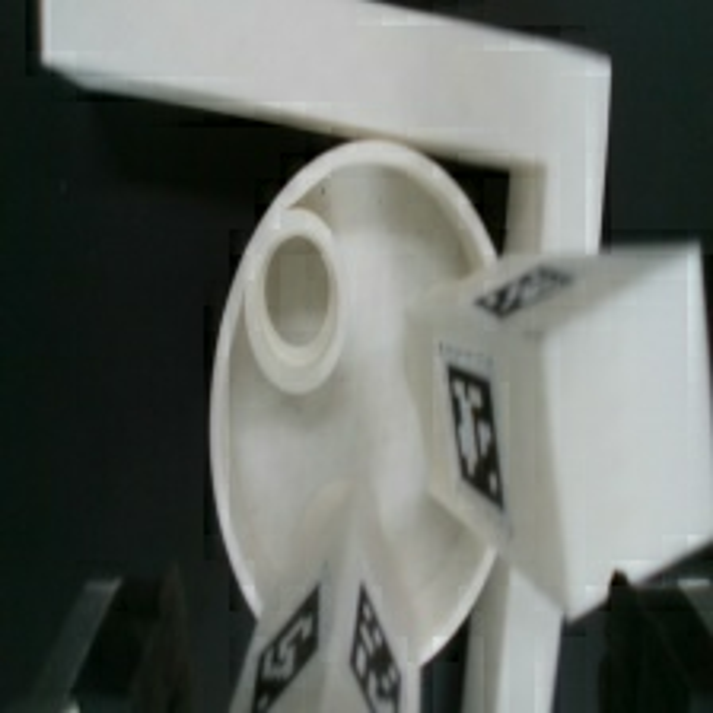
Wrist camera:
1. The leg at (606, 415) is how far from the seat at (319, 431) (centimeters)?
Estimated: 10.2 cm.
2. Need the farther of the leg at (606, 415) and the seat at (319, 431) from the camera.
The seat is further.
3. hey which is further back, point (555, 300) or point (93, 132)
I think point (93, 132).
